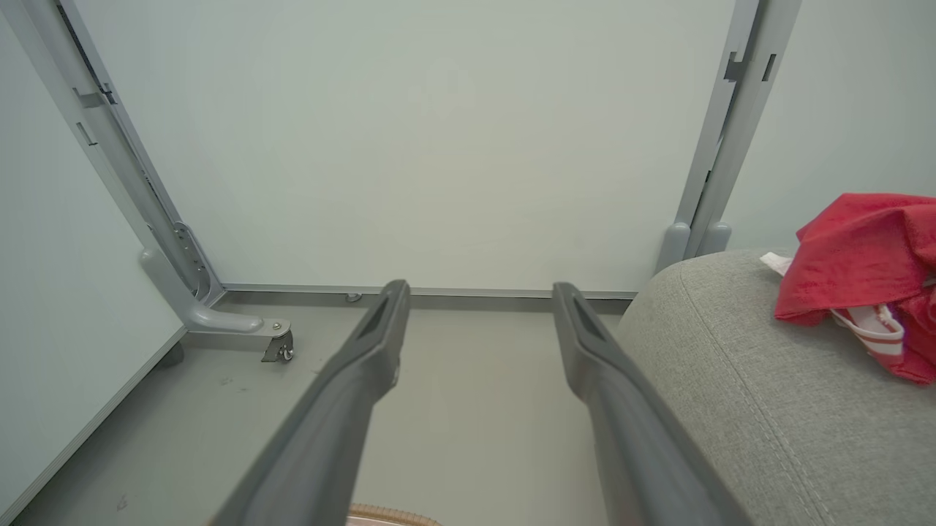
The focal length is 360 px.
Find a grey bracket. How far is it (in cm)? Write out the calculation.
Pixel: (206, 322)
Opposite edges: (150, 277), (292, 354)
Apparent size = √((292 − 150)² + (354 − 277)²) = 162 px
True size ≈ 28.6 cm
Depth = focal length × true size ÷ apparent size = 360 × 28.6 ÷ 162 = 63.6 cm
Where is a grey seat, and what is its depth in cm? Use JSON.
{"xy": [810, 428], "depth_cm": 21.4}
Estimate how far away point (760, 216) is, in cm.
60.5
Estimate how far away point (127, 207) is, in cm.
58.1
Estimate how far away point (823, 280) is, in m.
0.237
